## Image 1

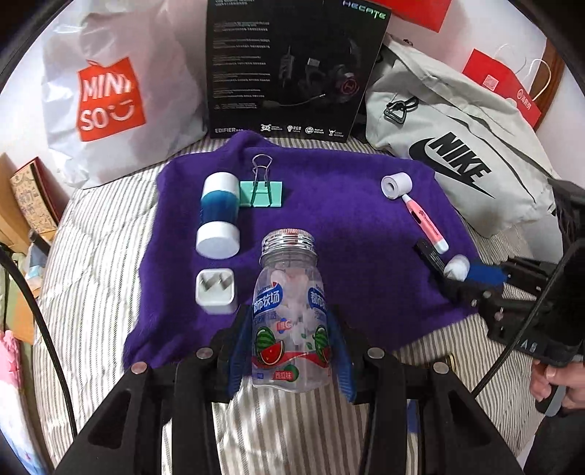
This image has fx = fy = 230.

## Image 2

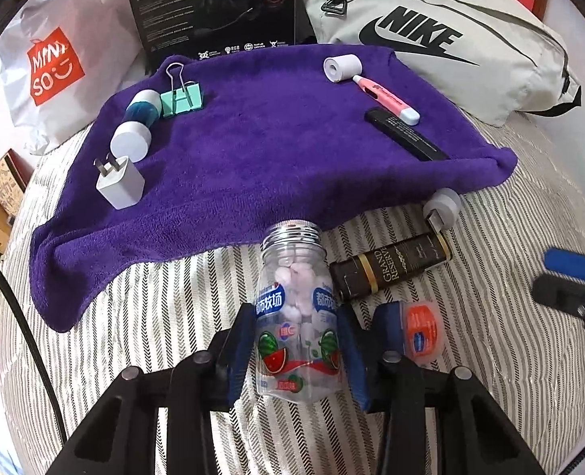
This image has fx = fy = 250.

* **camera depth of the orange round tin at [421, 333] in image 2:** 10.0 centimeters.
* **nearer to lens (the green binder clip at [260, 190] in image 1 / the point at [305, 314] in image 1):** The point at [305, 314] in image 1.
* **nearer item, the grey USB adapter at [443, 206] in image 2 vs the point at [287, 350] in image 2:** The point at [287, 350] in image 2.
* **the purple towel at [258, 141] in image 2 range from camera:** 17.9 centimeters.
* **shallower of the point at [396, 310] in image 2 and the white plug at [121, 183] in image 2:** The point at [396, 310] in image 2.
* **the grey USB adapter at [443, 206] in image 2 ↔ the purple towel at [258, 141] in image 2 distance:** 13.9 centimeters.
